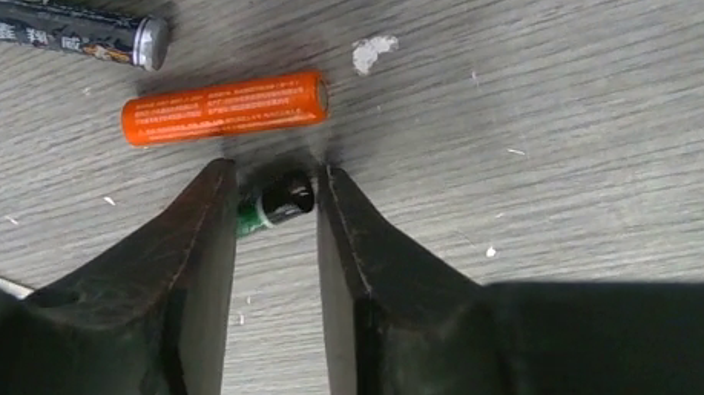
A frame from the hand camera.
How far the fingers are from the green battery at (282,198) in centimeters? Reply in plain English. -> The green battery at (282,198) lies roughly 0.4 cm from the fingertips.
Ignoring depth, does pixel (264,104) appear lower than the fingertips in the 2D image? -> No.
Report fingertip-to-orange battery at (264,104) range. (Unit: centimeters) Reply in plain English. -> Distance from the claw tips to the orange battery at (264,104) is estimated at 2.8 cm.
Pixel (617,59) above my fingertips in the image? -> Yes.
